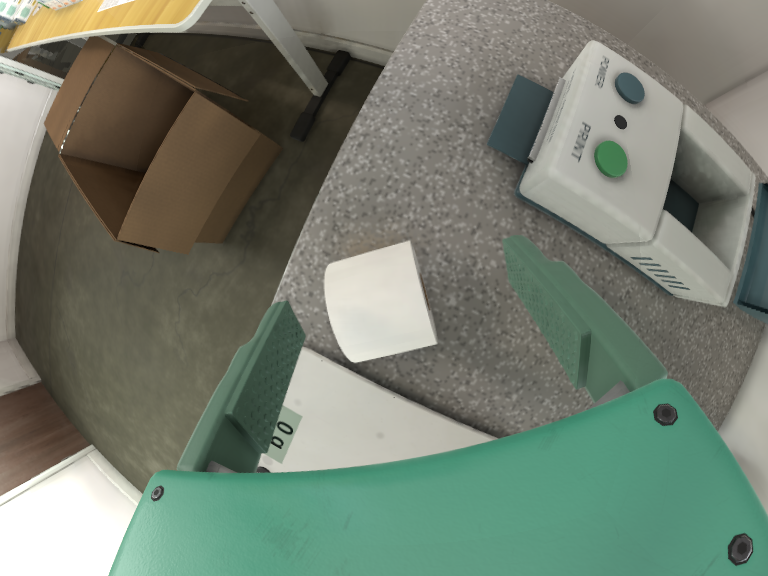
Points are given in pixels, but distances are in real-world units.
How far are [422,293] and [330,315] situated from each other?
0.053 m

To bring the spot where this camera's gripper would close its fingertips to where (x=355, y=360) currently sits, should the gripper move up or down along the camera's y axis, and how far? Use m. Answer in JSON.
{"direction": "down", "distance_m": 0.044}

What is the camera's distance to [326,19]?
31.30 inches

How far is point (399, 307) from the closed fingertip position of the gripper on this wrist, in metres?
0.032

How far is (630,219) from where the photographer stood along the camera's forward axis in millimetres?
144

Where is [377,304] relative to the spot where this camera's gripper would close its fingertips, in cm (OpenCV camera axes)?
(-1.0, 0.8, 3.2)

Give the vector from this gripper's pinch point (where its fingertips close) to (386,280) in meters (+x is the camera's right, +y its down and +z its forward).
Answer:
(-0.005, -0.005, 0.033)

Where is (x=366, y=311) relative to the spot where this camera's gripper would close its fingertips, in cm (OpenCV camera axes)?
(-1.6, 1.2, 3.3)

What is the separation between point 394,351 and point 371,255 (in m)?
0.060

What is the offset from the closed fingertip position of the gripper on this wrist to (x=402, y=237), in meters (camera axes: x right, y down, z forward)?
(0.008, -0.038, 0.093)

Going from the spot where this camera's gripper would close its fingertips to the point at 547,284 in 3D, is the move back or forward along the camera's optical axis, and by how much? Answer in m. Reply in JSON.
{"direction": "back", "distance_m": 0.052}

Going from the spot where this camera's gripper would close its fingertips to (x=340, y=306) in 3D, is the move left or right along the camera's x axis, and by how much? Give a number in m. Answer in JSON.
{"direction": "left", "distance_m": 0.030}

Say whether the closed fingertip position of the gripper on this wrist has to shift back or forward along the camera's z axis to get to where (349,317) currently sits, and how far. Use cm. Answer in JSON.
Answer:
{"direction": "forward", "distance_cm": 3.5}

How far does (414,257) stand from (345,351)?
6.9 centimetres

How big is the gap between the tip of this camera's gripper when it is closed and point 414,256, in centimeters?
5.8

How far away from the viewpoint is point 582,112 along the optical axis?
0.141m

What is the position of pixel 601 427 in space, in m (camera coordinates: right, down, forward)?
(0.032, 0.020, 0.037)

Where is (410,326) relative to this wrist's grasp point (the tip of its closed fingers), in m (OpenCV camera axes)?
(0.009, 0.020, 0.034)

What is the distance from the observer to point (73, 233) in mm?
1274

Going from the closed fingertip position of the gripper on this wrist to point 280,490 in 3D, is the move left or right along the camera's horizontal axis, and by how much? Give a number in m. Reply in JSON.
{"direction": "left", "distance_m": 0.023}
